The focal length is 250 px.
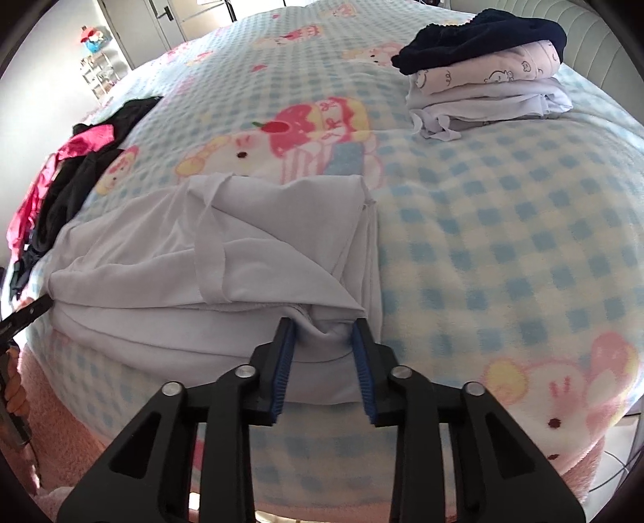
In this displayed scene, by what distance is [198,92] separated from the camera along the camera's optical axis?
1.248ft

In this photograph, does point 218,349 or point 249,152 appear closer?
point 218,349

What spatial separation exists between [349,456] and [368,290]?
9.7 centimetres

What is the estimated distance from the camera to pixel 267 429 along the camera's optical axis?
119mm

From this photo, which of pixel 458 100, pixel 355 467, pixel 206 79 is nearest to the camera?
pixel 355 467

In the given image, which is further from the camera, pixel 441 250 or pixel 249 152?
pixel 249 152

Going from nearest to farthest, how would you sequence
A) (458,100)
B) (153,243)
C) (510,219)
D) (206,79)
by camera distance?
(510,219) < (153,243) < (458,100) < (206,79)

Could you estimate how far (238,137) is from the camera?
0.823ft

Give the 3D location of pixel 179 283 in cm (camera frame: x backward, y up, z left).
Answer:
(-12.9, -1.2, 8.3)

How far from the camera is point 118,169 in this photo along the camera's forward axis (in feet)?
1.008

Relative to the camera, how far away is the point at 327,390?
0.115 metres

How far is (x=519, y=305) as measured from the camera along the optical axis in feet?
0.358

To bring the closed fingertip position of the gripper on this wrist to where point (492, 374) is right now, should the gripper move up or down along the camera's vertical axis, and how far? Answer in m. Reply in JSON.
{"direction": "down", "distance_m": 0.025}

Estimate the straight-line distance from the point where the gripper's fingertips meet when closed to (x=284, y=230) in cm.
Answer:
5.8

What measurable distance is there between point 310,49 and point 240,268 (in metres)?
0.545

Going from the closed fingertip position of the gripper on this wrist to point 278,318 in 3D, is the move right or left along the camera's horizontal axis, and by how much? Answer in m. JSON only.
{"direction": "left", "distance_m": 0.021}

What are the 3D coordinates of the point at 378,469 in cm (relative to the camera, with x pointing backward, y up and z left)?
(-9.9, -11.5, -3.3)

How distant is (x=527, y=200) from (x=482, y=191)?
0.037m

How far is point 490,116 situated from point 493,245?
0.168 m

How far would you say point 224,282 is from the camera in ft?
0.382

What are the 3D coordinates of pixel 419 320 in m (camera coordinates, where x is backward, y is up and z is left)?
(-0.128, -0.032, -0.055)

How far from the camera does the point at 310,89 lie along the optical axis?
0.950ft

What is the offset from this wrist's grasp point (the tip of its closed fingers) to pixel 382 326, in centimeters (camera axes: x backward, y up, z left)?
(-0.1, 0.1, -3.3)

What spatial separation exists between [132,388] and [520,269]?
29.3 centimetres

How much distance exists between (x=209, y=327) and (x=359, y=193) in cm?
11.4

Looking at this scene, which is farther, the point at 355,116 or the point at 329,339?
the point at 355,116

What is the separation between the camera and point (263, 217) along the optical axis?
0.437 ft
